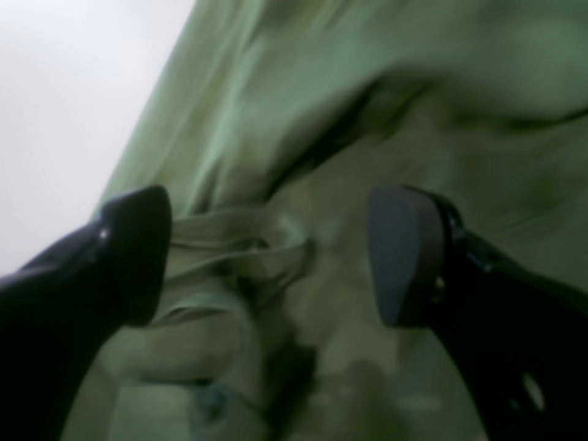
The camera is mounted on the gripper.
[request] How far away does the point at (64, 188) sit from the point where this was shot, in metres? Answer in JSON.
[reply] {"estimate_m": 0.240}
[request] Estimate depth: the point at (82, 203). Give it in metres. Answer in JSON.
[reply] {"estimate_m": 0.237}
[request] What's the distance from my viewpoint to the point at (52, 19), in metres? Answer in JSON.
[reply] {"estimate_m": 0.243}
